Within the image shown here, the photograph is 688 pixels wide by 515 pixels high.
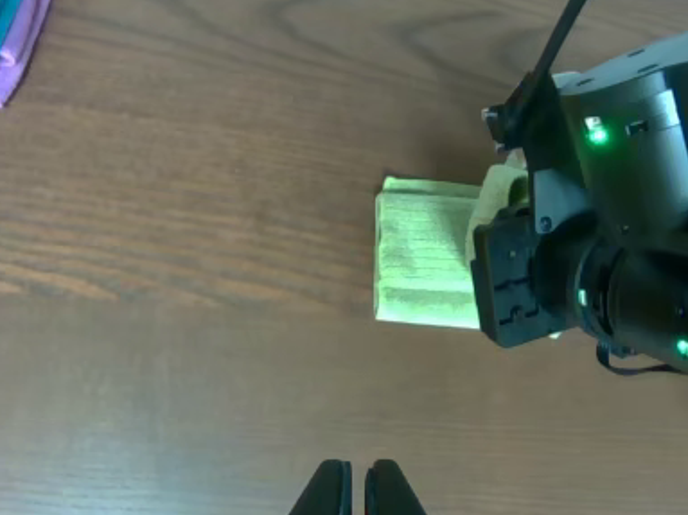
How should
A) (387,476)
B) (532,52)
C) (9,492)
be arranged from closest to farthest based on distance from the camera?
(387,476), (9,492), (532,52)

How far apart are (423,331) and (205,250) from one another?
176 millimetres

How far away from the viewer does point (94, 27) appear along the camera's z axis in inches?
18.22

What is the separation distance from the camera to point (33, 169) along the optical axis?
0.43m

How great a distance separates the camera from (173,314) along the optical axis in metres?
0.42

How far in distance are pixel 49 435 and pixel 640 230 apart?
1.229 feet

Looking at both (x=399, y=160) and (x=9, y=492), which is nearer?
(x=9, y=492)

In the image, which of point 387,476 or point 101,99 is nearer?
point 387,476

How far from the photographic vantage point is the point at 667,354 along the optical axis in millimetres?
210

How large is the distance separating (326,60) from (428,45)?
3.71 inches

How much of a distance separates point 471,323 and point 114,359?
0.26m

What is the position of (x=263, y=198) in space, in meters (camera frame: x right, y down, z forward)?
(-0.062, -0.045, 0.454)

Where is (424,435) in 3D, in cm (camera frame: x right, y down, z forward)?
(6.1, 13.4, 43.2)

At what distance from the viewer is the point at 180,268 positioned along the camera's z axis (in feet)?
1.41

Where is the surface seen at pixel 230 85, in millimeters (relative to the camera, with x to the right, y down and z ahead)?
(-90, -137, 472)

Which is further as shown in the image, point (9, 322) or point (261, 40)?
point (261, 40)

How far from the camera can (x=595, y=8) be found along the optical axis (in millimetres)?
565

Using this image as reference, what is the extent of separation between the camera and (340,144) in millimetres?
477

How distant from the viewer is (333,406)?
0.42 meters

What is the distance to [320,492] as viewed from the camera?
0.08 m

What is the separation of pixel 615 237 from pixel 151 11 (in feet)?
1.36

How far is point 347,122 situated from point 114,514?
337mm

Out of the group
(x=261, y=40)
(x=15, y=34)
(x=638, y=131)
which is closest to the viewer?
(x=638, y=131)
